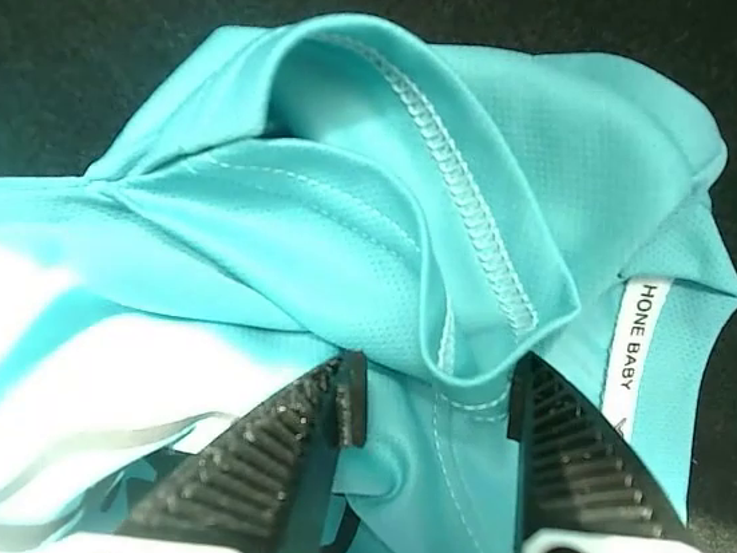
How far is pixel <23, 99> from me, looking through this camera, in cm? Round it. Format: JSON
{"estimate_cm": 15}
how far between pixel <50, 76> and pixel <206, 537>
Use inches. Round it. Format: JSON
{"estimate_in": 5}
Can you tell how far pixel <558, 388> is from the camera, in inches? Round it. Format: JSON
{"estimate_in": 5}
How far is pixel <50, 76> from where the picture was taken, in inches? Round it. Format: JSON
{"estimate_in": 6}
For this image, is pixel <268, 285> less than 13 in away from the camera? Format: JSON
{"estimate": true}
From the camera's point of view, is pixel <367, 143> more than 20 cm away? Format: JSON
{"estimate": false}
